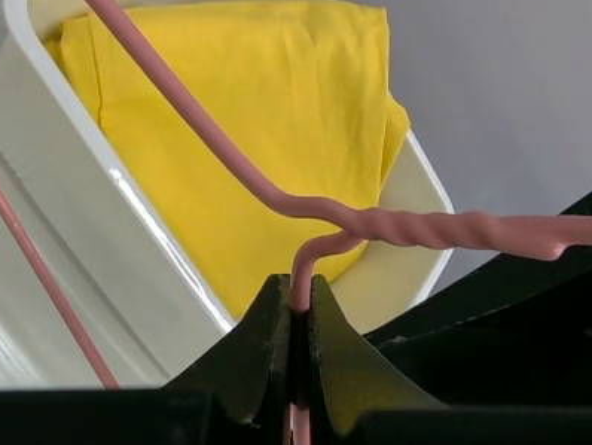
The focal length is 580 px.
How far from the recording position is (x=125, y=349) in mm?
475

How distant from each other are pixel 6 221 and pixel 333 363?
1.319 feet

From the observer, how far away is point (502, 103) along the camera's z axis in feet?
1.783

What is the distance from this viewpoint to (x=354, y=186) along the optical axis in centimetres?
51.5

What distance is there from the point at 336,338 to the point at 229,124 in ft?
1.236

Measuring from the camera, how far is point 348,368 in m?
0.088

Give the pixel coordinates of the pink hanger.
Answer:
(405, 225)

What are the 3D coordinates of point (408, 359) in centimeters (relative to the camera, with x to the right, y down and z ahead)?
(3.3, 4.0, 17.2)

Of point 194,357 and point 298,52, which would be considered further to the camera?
point 298,52

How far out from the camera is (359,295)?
1.725 ft

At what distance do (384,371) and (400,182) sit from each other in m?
0.470

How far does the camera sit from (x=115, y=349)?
0.469 m

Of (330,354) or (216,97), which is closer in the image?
(330,354)

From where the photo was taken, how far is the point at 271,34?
44.3cm

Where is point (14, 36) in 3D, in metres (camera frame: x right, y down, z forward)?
(-0.145, -0.096, 0.295)

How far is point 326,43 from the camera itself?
460mm

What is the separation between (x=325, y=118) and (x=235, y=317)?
18.2 centimetres

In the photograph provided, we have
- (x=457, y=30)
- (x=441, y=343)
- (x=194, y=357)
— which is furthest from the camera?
(x=457, y=30)
